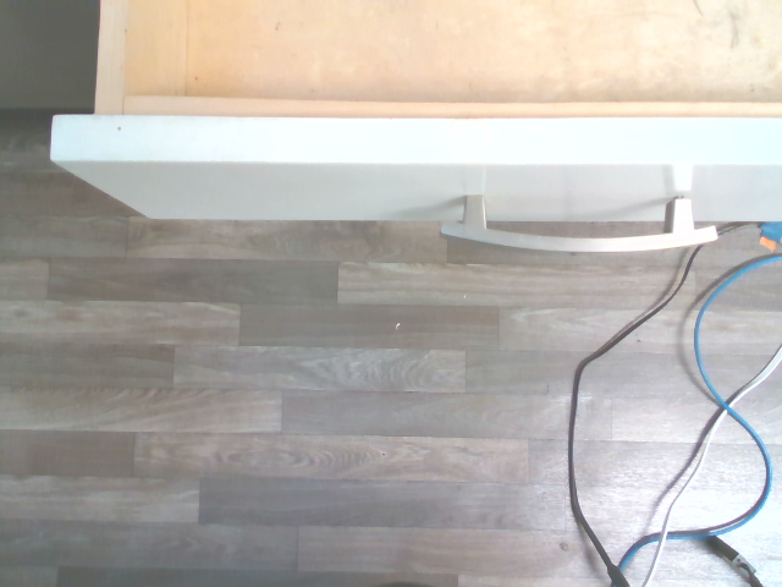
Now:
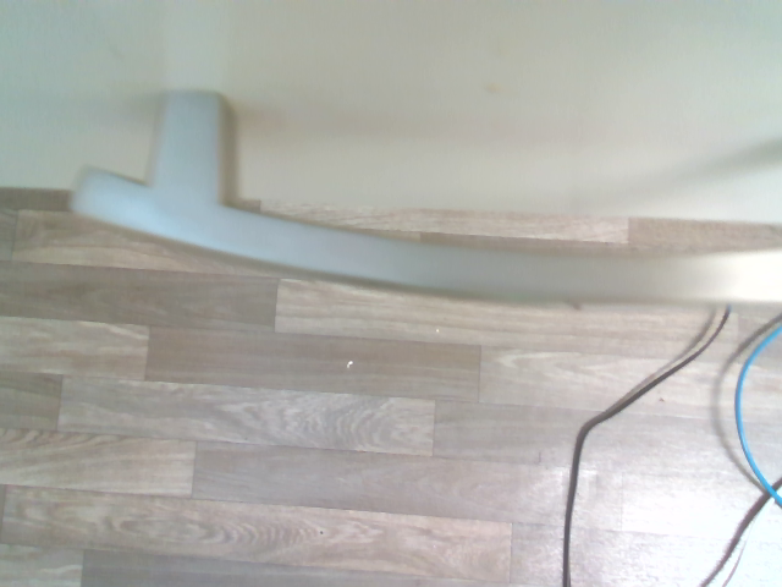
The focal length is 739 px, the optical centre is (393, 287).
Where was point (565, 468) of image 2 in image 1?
[567, 396]
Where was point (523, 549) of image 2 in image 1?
[538, 459]
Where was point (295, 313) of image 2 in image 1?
[353, 288]
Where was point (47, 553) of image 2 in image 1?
[171, 482]
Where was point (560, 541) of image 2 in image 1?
[565, 450]
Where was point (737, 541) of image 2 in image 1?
[700, 444]
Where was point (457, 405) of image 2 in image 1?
[482, 352]
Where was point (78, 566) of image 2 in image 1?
[196, 491]
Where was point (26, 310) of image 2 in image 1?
[141, 295]
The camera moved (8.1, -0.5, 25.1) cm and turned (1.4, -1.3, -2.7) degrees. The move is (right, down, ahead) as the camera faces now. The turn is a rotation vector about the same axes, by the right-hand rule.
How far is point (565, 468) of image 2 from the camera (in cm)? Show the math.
In image 1: (567, 396)
Lens distortion: small
Corrected for the turn = (567, 396) rotated by (-1.4, 1.3, 2.7) degrees = (580, 424)
Shift in y = 424 - 468 = -44 px
Pixels from centre = 424 - 287 = 137 px
Depth = (focal length * move down - pixels from centre * move ahead) / shift = (739 * (-0.5) - 137 * 25.1) / (-44) = (-369.5 - 3438.7) / (-44) = -3808.2 / (-44) = 86.5 cm
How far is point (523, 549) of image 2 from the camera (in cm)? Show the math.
In image 1: (538, 459)
Lens distortion: small
Corrected for the turn = (538, 459) rotated by (-1.4, 1.3, 2.7) degrees = (548, 486)
Shift in y = 486 - 549 = -63 px
Pixels from centre = 486 - 287 = 199 px
Depth = (focal length * move down - pixels from centre * move ahead) / shift = (739 * (-0.5) - 199 * 25.1) / (-63) = (-369.5 - 4994.9) / (-63) = -5364.4 / (-63) = 85.1 cm
